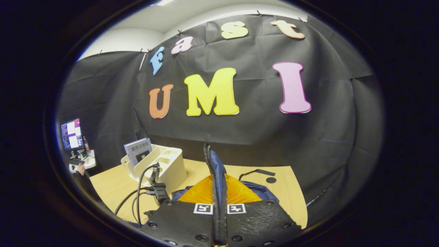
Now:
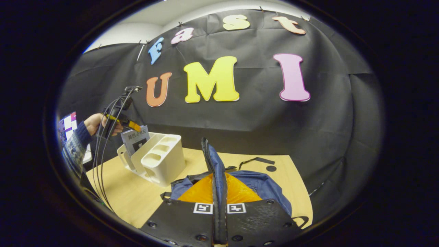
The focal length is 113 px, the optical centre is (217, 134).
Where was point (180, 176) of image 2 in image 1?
[181, 187]
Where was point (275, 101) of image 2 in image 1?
[275, 114]
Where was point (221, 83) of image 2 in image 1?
[221, 96]
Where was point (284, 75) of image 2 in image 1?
[284, 87]
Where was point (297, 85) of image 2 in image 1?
[298, 96]
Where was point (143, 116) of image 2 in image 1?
[146, 127]
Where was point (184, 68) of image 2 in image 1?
[185, 81]
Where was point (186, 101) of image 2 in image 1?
[188, 114]
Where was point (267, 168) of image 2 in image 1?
[267, 179]
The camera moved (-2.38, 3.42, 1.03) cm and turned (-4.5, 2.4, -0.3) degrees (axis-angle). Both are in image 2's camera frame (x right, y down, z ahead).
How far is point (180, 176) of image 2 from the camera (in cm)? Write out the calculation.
In image 1: (181, 187)
Lens distortion: too large to triangulate
Estimated depth ~ 47.1 cm
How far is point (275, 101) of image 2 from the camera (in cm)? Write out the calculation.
In image 1: (275, 114)
Lens distortion: too large to triangulate
Estimated depth ~ 47.9 cm
